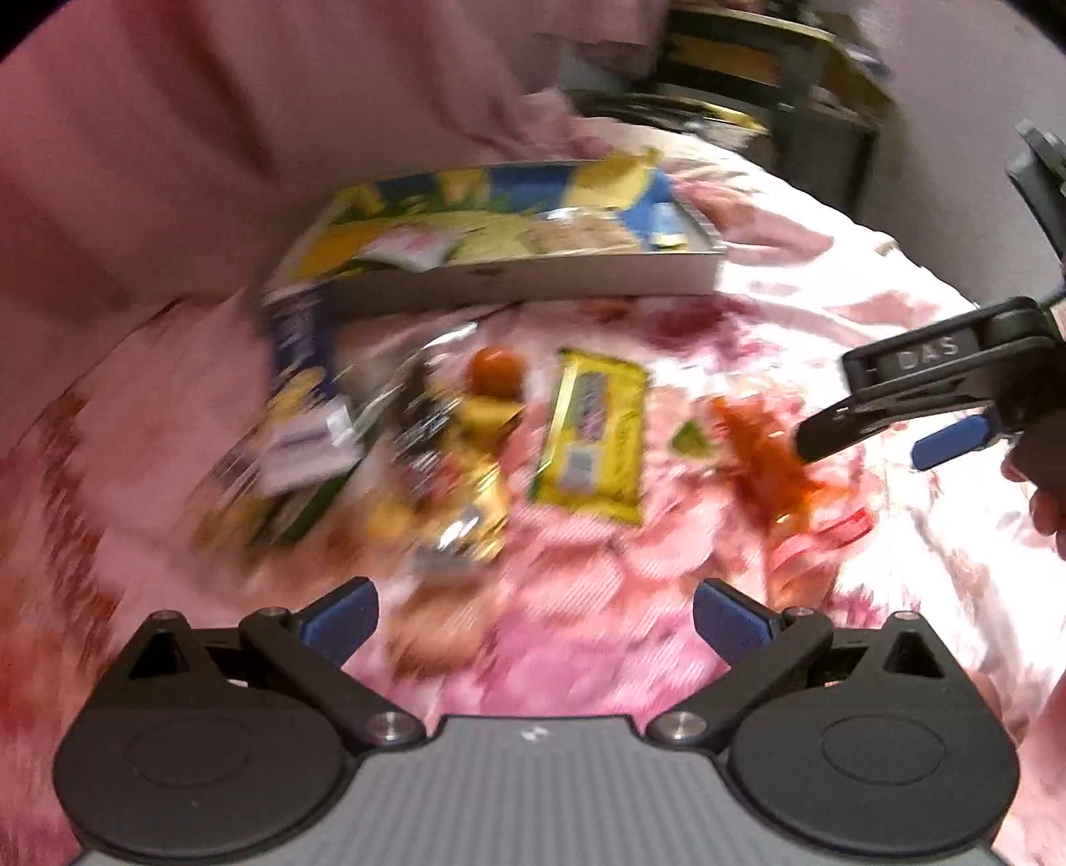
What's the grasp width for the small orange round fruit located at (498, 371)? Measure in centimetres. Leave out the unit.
3.2
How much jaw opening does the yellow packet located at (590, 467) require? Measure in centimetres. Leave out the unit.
5.2
